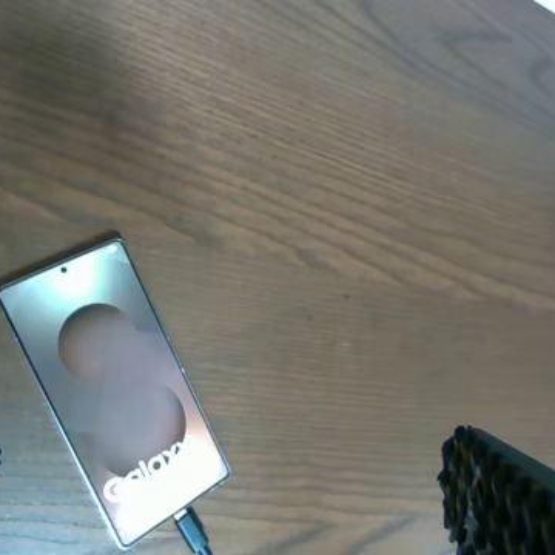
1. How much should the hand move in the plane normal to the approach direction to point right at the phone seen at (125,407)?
Left 5.5 cm, then down 12.5 cm.
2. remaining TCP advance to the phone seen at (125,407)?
15.9 cm.
